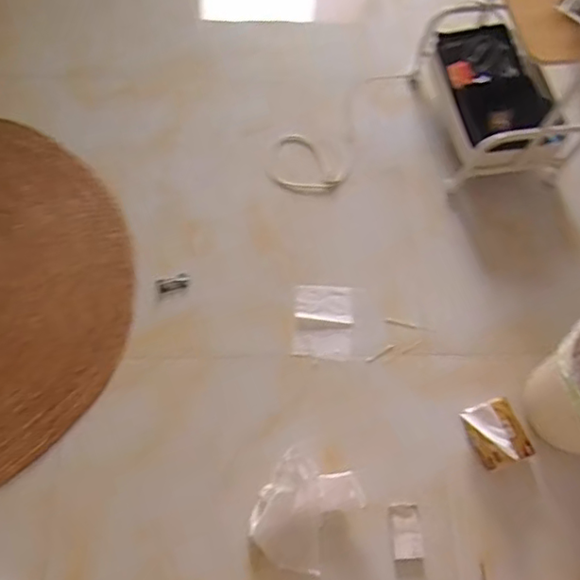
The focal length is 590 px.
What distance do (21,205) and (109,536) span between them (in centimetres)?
78.1

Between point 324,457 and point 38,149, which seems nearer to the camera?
point 324,457

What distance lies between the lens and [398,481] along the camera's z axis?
121.0 cm

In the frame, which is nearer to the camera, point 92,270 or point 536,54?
point 536,54

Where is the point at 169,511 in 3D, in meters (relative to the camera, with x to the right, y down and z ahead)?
(-0.240, 0.442, 1.180)

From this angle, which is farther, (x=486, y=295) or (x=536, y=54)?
(x=486, y=295)

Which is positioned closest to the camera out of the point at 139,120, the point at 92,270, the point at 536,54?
the point at 536,54

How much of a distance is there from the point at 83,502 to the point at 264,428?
38.4 centimetres

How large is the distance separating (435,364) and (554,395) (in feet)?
0.817

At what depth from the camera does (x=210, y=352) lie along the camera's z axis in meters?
1.297

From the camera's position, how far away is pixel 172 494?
46.85 inches

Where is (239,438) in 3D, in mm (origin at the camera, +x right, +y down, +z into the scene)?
(-107, 314, 1247)

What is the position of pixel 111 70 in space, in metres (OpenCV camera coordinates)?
(-0.505, -0.623, 1.679)

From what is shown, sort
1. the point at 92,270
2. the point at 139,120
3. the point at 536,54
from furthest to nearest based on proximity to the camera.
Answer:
the point at 139,120
the point at 92,270
the point at 536,54

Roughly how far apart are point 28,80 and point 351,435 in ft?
4.207

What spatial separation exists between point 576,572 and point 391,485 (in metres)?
0.385

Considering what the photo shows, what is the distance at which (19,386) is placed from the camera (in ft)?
4.129

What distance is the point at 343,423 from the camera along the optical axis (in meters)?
1.264

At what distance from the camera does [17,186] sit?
1424 mm

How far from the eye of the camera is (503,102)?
4.843 feet

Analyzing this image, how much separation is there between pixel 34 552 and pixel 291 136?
1.104 m

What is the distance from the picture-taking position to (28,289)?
1.326 m

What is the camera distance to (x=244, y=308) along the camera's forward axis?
1.341m
